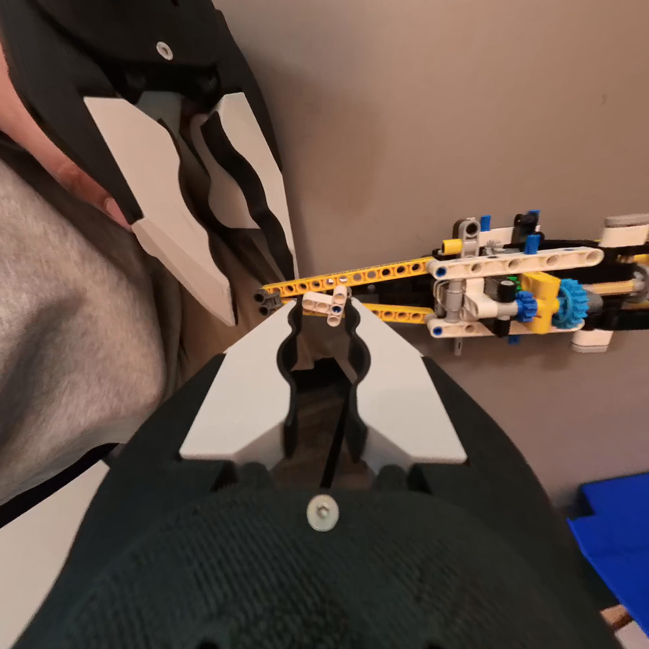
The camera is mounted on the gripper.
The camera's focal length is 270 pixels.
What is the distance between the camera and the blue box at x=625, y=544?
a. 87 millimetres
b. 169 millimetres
b
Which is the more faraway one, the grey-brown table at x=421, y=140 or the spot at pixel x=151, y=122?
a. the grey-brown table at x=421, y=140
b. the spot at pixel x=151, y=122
a
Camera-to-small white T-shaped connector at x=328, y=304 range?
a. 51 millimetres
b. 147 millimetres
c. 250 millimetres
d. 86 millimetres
b
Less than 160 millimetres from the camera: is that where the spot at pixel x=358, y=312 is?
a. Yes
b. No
a
